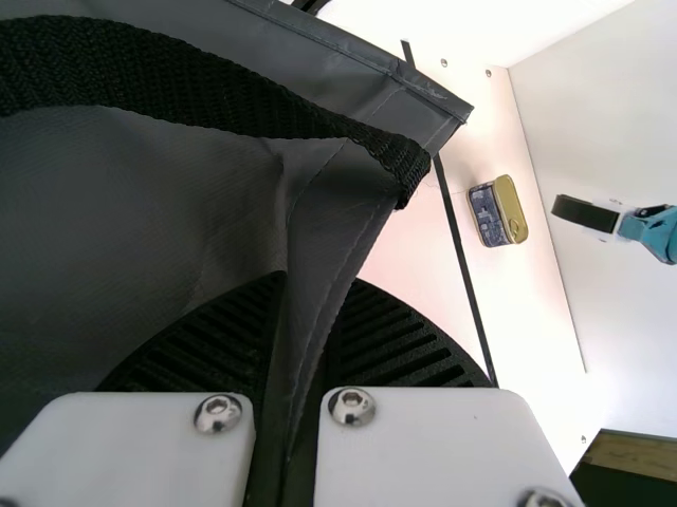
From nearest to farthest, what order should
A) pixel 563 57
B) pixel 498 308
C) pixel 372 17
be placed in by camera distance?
pixel 372 17 < pixel 498 308 < pixel 563 57

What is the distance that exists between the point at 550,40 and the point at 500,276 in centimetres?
40.9

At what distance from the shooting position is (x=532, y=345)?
2.059 feet

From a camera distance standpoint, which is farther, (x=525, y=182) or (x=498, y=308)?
(x=525, y=182)

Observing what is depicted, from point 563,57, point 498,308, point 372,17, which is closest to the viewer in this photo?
point 372,17

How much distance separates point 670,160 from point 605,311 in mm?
257

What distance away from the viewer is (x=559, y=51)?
68.6 centimetres

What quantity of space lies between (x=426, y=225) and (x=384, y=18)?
0.26 m

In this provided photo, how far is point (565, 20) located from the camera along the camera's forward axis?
62.3 cm

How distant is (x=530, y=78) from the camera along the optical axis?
2.369ft

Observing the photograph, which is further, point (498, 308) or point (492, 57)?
point (492, 57)

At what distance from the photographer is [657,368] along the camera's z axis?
0.65 m

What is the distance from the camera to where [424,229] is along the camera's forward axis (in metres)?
0.51

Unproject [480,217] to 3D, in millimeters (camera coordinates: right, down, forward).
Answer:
(196, -41, 569)

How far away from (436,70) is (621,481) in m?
2.26

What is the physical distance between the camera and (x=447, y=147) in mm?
570

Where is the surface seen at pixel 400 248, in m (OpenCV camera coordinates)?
(0.071, 0.002, 0.473)

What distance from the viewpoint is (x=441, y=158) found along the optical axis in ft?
1.82

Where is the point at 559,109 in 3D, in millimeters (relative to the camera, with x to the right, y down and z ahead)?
(375, -235, 696)

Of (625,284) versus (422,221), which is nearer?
(422,221)

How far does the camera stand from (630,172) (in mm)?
634

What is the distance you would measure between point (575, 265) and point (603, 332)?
0.397ft
